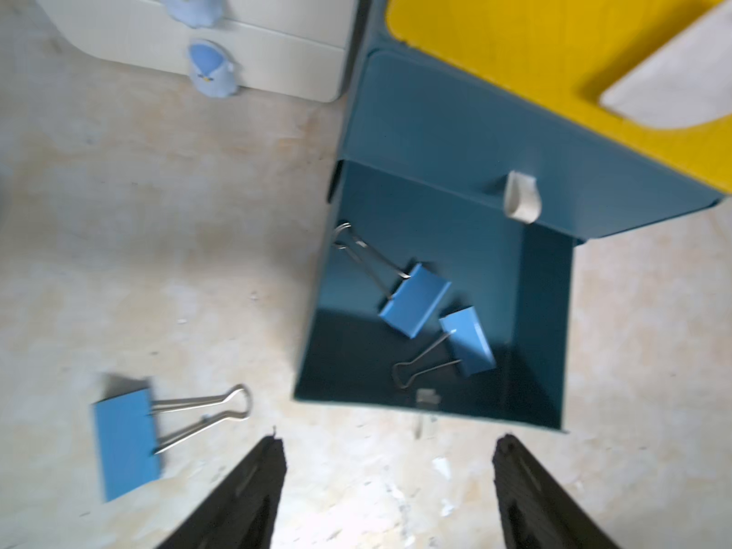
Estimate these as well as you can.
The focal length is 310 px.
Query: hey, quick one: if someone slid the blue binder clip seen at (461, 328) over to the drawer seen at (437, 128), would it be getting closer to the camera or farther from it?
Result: closer
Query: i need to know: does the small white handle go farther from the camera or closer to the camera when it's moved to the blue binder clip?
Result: farther
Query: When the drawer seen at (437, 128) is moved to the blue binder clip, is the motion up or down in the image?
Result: down
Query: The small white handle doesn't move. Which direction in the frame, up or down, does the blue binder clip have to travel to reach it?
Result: up
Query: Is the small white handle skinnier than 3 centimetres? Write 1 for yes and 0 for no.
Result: 1
